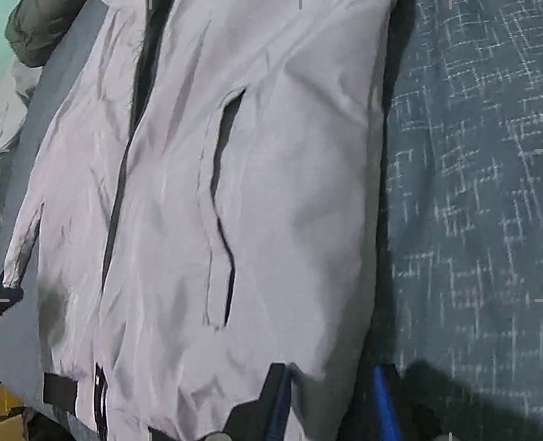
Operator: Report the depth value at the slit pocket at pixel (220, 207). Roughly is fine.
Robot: approx. 20 centimetres
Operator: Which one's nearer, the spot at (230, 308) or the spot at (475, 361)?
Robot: the spot at (475, 361)
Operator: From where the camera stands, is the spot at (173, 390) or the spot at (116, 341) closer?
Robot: the spot at (173, 390)
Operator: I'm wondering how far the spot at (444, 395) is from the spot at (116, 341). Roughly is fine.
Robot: approx. 23 centimetres
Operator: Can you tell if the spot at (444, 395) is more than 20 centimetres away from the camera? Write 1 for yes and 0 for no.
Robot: 0
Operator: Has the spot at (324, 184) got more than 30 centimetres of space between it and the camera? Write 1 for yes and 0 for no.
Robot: 0
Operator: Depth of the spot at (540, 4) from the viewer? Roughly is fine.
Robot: approx. 12 centimetres
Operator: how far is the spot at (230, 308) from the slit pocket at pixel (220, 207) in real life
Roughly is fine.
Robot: approx. 6 centimetres
